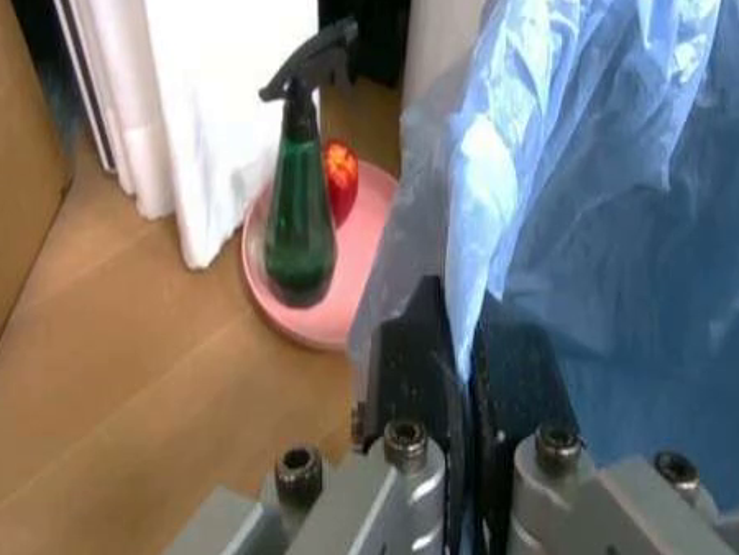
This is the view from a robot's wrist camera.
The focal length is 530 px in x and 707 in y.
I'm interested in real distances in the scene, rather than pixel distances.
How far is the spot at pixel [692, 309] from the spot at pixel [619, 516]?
approx. 0.183 m
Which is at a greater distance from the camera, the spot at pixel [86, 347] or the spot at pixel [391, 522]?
the spot at pixel [86, 347]
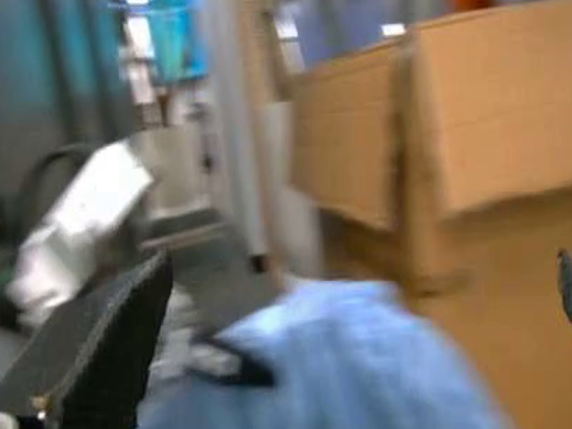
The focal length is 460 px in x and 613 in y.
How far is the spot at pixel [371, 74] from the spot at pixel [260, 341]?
approx. 0.395 m
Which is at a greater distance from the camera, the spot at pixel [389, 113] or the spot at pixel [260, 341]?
the spot at pixel [389, 113]
